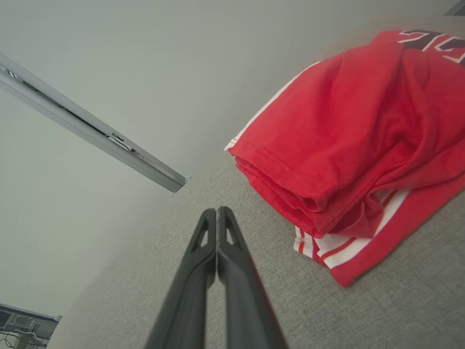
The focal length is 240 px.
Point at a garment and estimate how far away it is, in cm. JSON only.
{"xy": [370, 126], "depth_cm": 14.8}
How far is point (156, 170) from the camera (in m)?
0.777
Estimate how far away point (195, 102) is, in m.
0.660
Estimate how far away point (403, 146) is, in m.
0.155
